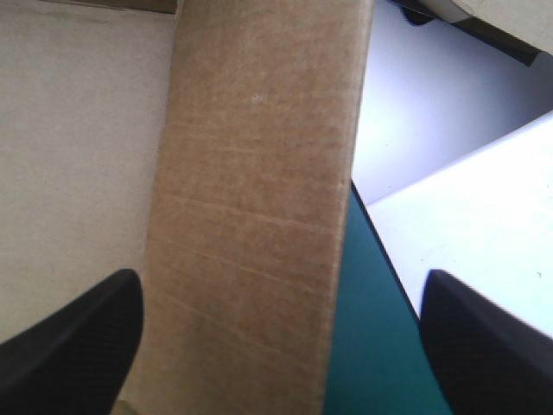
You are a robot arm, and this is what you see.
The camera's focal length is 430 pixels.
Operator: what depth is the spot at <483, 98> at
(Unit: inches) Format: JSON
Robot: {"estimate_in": 9.4}
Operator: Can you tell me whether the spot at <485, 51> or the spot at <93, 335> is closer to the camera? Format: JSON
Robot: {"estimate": "spot at <93, 335>"}
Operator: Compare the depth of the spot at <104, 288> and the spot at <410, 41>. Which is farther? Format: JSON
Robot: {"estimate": "spot at <410, 41>"}
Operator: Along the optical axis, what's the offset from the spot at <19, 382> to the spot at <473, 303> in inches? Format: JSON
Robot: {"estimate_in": 1.2}
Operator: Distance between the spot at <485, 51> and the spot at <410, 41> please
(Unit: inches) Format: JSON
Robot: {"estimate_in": 1.6}
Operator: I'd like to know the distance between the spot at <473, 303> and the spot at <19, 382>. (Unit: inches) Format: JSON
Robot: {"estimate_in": 3.5}
